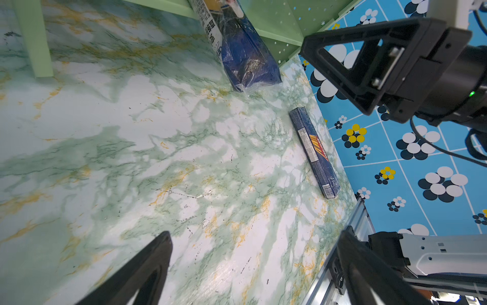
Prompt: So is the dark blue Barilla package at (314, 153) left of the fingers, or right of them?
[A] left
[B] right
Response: B

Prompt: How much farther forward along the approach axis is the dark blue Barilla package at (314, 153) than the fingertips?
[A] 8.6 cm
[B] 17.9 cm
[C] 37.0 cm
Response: C

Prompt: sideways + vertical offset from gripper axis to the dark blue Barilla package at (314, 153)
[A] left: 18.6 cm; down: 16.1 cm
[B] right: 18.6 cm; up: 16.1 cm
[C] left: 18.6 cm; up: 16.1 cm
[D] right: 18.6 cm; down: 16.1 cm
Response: D

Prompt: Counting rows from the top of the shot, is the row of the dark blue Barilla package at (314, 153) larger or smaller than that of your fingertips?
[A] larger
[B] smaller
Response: B

